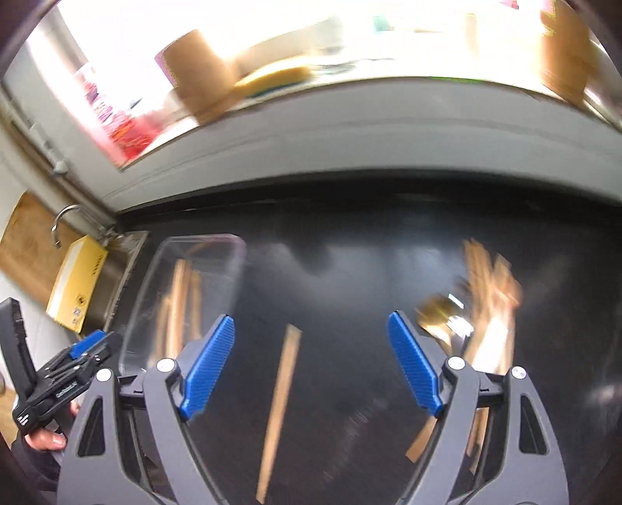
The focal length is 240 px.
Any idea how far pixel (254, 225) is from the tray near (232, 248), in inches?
The distance is about 2.8 inches.
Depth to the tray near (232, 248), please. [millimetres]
Looks like 333 millimetres.
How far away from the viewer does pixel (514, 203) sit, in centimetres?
It's about 25.1 centimetres away.
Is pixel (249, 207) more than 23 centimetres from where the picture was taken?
Yes.
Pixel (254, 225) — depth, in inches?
It's roughly 15.4 inches from the lens.
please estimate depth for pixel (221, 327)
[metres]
Close to 0.101 metres.
